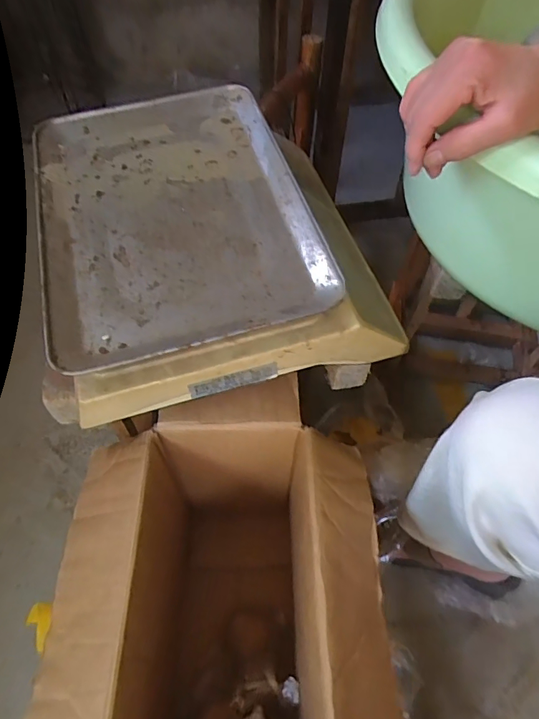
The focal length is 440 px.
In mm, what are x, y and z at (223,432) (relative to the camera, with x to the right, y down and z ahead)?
(-50, 79, 480)

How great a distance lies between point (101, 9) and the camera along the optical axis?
1419mm

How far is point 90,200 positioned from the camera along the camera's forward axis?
0.44 meters

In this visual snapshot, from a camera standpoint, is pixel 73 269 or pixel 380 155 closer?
pixel 73 269

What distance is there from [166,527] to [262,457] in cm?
13.6

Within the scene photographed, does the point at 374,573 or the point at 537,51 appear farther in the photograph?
the point at 374,573

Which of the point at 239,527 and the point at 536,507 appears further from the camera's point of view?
the point at 239,527

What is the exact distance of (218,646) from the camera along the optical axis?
597mm

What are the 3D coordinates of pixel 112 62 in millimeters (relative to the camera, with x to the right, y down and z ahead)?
(-553, -1046, 1565)

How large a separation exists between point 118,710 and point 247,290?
0.35 meters

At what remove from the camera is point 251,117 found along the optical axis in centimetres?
49.0

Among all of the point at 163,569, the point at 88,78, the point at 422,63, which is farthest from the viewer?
the point at 88,78

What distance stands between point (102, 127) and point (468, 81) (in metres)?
0.38

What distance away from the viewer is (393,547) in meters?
0.67

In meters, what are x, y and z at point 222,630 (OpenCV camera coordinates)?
(-0.065, 0.373, 0.612)

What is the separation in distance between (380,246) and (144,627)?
3.113 feet

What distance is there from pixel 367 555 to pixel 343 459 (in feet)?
0.33

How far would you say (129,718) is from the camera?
360 mm

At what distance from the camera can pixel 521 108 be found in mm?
280

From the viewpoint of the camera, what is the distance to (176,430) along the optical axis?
477 millimetres

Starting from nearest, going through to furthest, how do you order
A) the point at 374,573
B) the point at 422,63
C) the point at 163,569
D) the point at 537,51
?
1. the point at 537,51
2. the point at 422,63
3. the point at 374,573
4. the point at 163,569

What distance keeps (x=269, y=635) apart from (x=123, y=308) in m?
0.52

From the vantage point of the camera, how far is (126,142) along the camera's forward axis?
1.590ft
